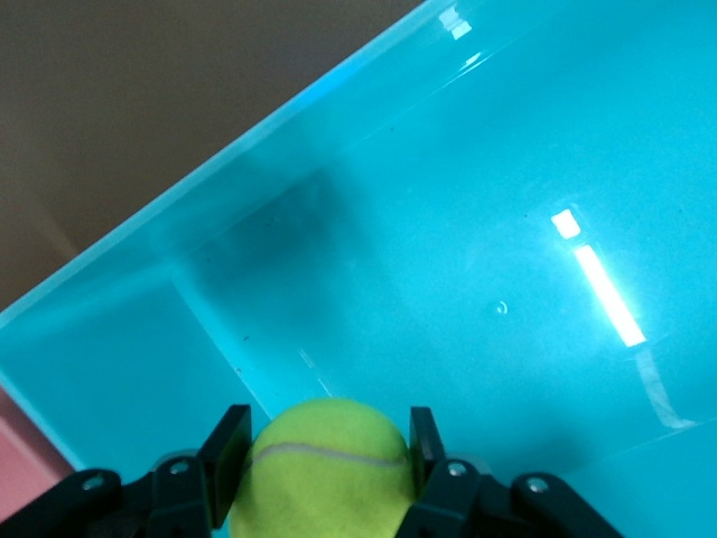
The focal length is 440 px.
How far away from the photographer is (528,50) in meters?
0.19

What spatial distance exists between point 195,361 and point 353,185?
124 millimetres

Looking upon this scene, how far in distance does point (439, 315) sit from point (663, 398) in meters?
0.13

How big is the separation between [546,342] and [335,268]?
0.12m

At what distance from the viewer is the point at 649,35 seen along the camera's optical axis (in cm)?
18.5

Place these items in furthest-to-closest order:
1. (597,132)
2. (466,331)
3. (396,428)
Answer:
(466,331)
(597,132)
(396,428)

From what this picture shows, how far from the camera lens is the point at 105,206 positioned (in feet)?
0.78

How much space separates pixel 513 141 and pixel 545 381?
129 mm

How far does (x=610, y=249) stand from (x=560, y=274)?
26 millimetres

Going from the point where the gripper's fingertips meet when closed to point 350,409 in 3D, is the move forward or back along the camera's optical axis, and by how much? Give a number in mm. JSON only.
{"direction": "back", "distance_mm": 20}

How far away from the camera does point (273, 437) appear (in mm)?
134

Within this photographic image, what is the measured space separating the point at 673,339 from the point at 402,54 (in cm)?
20.1

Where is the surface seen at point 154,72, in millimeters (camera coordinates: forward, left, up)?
(213, 103, 98)

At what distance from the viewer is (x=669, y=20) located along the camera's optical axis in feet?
0.60

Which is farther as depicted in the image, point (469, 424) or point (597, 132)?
point (469, 424)

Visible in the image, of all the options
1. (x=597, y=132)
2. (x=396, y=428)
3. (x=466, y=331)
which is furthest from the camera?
(x=466, y=331)

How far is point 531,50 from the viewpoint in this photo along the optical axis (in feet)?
0.63

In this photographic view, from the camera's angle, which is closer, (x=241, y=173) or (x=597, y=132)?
(x=241, y=173)

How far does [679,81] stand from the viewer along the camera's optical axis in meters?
0.19

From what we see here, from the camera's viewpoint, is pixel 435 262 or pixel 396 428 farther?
pixel 435 262

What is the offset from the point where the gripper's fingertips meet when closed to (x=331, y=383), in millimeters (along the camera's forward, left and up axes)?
(88, 7, -6)

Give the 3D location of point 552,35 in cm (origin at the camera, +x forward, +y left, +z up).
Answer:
(18.9, -8.4, 10.4)

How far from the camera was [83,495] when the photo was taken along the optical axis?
0.10 m

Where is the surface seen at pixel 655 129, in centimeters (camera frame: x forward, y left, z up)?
(19.5, -13.4, 6.4)

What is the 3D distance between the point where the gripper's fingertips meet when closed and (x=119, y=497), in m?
0.07

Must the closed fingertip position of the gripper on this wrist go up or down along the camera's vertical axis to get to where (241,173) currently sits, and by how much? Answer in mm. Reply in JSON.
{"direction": "up", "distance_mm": 94}

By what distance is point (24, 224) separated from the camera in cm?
24.5
